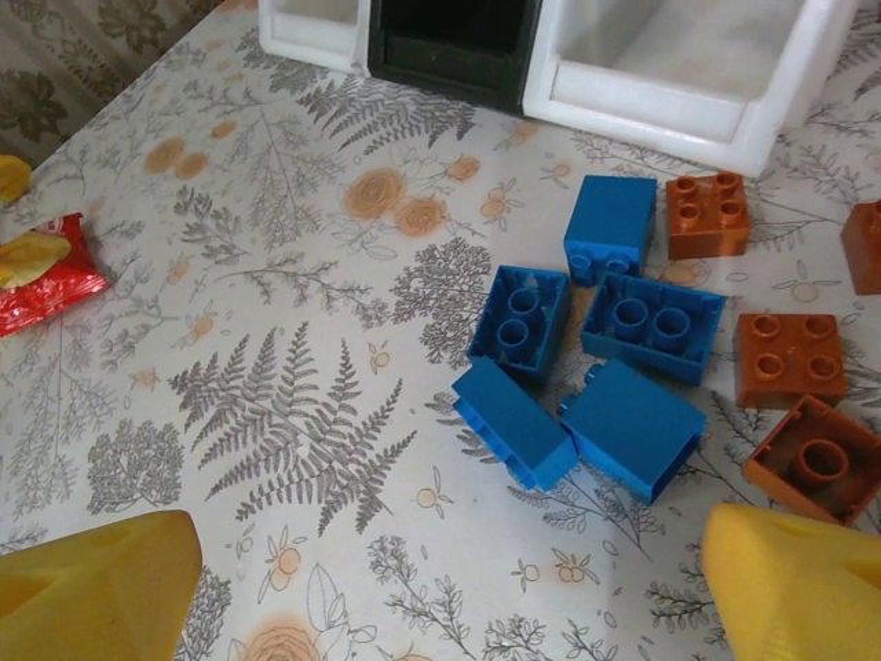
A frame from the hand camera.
How far ahead, along the approach direction, is the white bin seen at <322, 33> from the gripper fingers? Round it. Answer: 14 inches forward.
Does the TCP fall short of the blue brick seen at <515, 427> after 2 inches along its heading? Return a boolean. Answer: True
How far does the blue brick seen at <515, 427> sit to either side of the jaws? Round it. Answer: 1 inch to the right, approximately.
What about the brown-orange lego seen at <790, 354>, within 10 inches of the jaw tips? Return a boolean. Answer: True
Measure the sideways offset of the white bin seen at <322, 33> from the jaws. Round it. Answer: It comes to 3 inches to the left.
